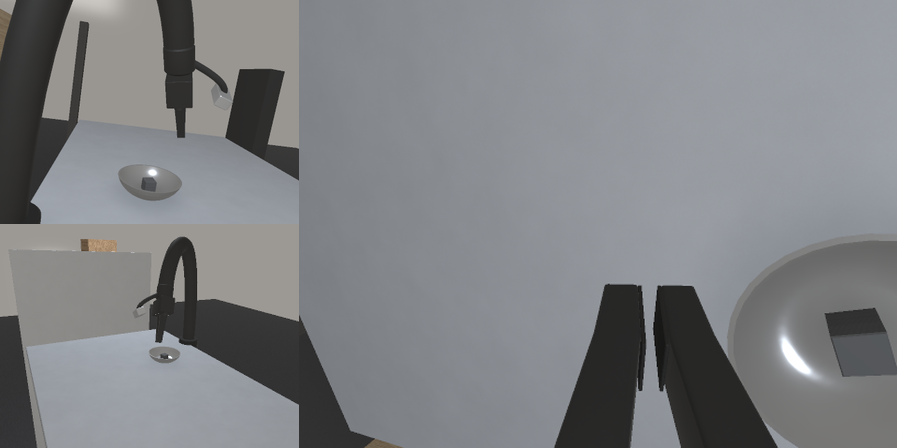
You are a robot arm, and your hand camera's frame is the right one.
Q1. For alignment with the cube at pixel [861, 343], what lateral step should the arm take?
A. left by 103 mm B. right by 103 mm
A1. B

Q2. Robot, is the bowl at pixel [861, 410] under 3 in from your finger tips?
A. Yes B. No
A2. B

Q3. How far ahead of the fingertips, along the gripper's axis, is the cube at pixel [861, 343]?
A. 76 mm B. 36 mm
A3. B

